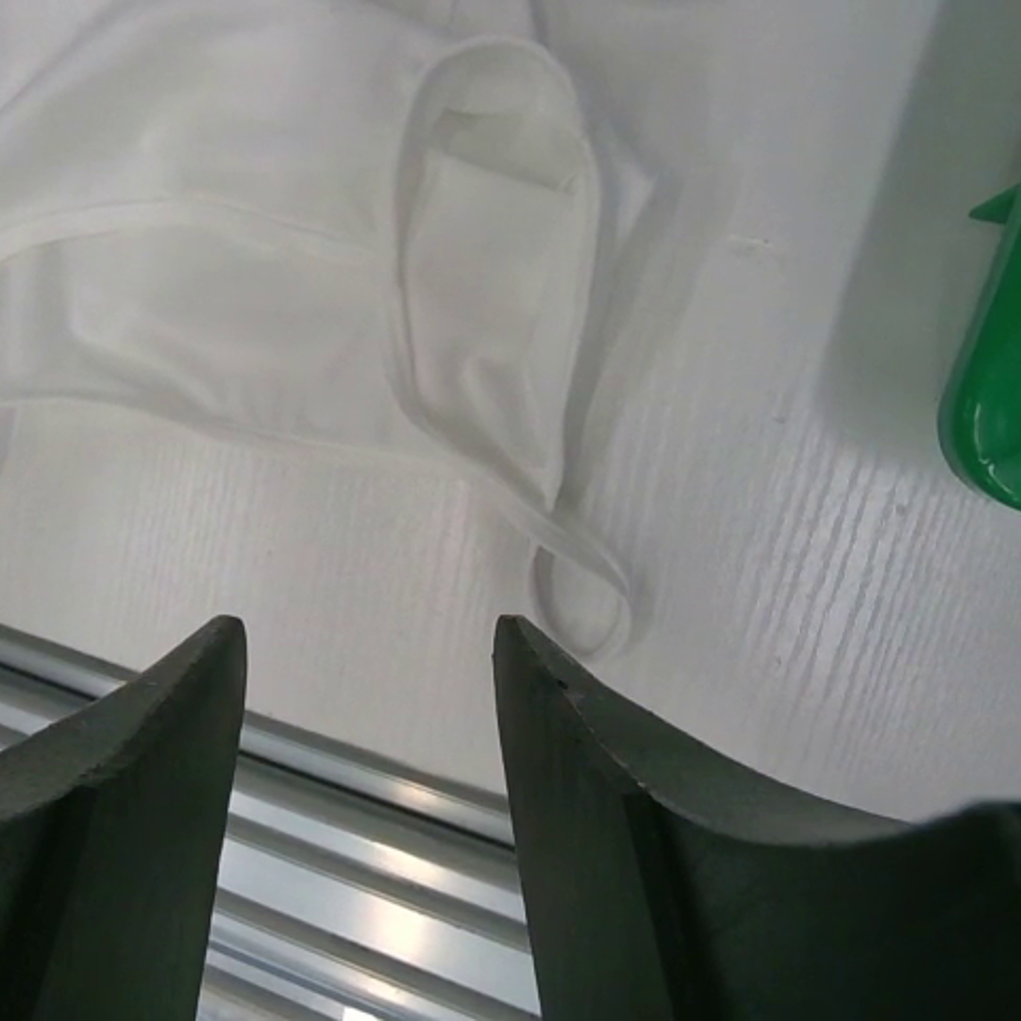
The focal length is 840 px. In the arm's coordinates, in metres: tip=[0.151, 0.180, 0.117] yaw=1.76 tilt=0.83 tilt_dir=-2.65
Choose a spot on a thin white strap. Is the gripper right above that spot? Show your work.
Thin white strap: at (562, 541)
Spot straight below the gripper: (486, 552)
Offset right in the picture ≈ 0.022 m
Offset up in the picture ≈ 0.005 m
Picture right, in the arm's axes = (cos(yaw), sin(yaw)) = (cos(1.76), sin(1.76)) = (-0.188, 0.982)
Picture up, in the arm's axes = (-sin(yaw), cos(yaw)) = (-0.982, -0.188)
Move = offset right * picture right + offset up * picture up = 0.022 * (-0.188, 0.982) + 0.005 * (-0.982, -0.188) = (-0.009, 0.021) m
New position = tip + move = (0.151, 0.180) + (-0.009, 0.021) = (0.142, 0.201) m
Distance to move = sqrt((-0.009)^2 + 0.021^2) = 0.023 m
Lined up (within 0.02 m)? 0.023 >= 0.02, so no
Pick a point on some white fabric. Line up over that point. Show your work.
White fabric: at (277, 222)
Spot straight below the gripper: (486, 552)
Offset right in the picture ≈ -0.063 m
Offset up in the picture ≈ 0.099 m
Picture right, in the arm's axes = (cos(yaw), sin(yaw)) = (cos(1.76), sin(1.76)) = (-0.188, 0.982)
Picture up, in the arm's axes = (-sin(yaw), cos(yaw)) = (-0.982, -0.188)
Move = offset right * picture right + offset up * picture up = -0.063 * (-0.188, 0.982) + 0.099 * (-0.982, -0.188) = (-0.085, -0.080) m
New position = tip + move = (0.151, 0.180) + (-0.085, -0.080) = (0.066, 0.100) m
Distance to move = sqrt((-0.085)^2 + (-0.080)^2) = 0.117 m
Lined up before the move (within 0.02 m)? 0.117 >= 0.02, so no
